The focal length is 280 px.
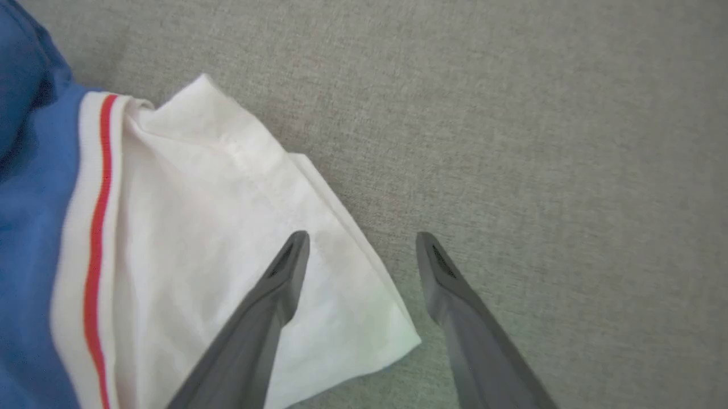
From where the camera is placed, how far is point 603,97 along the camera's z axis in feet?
0.456

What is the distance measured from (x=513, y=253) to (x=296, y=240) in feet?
0.305

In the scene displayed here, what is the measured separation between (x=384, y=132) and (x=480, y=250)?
68 mm

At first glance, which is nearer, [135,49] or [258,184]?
[258,184]

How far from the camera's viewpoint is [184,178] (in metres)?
0.108

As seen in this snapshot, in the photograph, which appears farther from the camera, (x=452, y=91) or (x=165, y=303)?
(x=452, y=91)

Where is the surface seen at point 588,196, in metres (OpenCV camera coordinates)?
(0.107, -0.003, 0.129)

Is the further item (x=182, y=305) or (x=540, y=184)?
(x=540, y=184)

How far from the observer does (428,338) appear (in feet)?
0.384

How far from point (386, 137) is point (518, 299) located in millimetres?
91

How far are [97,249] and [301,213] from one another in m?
0.072

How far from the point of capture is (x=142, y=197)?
103mm

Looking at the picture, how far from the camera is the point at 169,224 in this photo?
104 millimetres

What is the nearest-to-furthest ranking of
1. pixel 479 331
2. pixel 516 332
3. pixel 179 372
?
pixel 479 331 < pixel 179 372 < pixel 516 332

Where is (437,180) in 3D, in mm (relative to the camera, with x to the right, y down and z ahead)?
(34, -10, 126)

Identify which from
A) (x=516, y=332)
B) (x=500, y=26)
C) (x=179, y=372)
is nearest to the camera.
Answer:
(x=179, y=372)

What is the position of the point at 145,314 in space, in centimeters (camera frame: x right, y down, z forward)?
(-7.6, 3.9, 9.7)

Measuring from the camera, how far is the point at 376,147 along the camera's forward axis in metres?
0.127

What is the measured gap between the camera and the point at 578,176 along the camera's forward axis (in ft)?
0.426

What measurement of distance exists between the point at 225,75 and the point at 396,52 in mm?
81

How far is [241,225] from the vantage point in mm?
108

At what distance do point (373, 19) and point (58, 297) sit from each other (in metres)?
0.172

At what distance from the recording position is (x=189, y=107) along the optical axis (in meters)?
0.101
